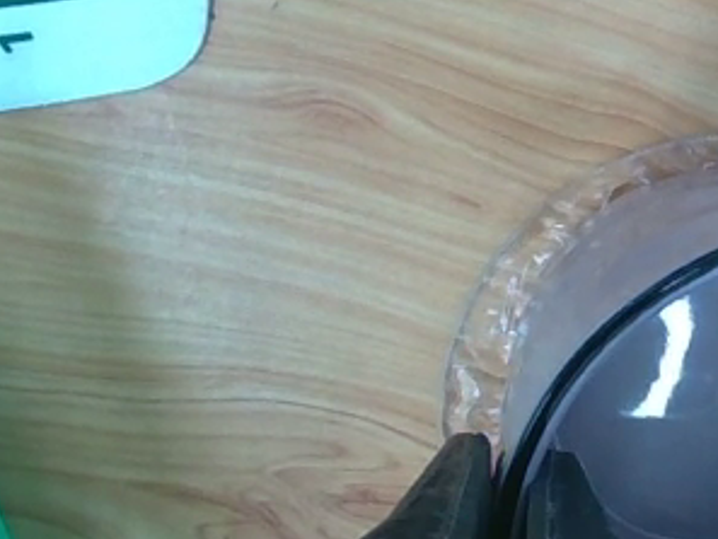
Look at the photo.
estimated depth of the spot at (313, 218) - 21 centimeters.
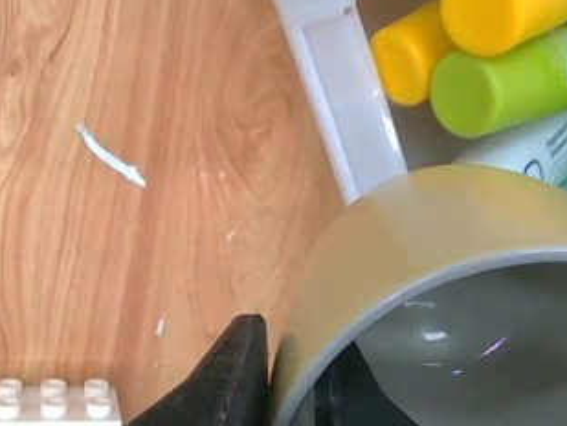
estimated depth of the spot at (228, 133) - 31 centimeters.
